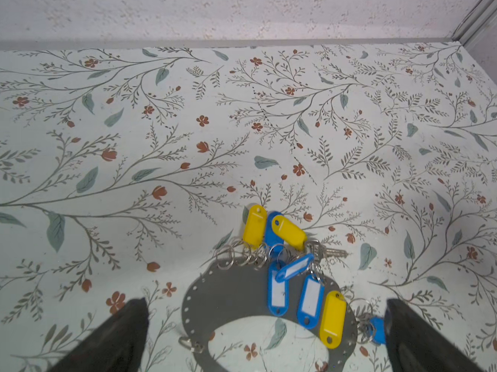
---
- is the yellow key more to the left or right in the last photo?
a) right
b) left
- a)
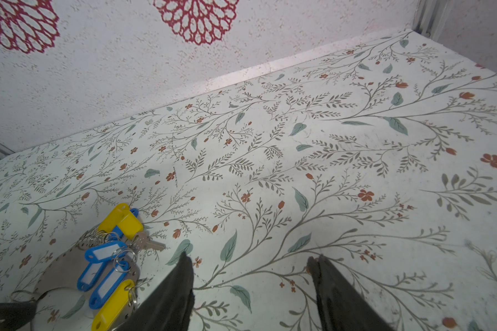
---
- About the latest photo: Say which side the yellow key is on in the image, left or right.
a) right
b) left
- b)
